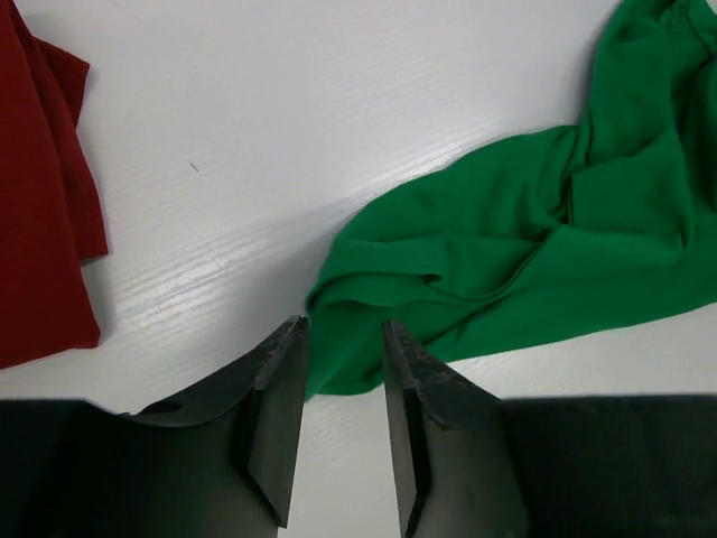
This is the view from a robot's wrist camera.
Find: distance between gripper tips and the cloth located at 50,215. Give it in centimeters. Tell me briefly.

I estimate 16 cm.

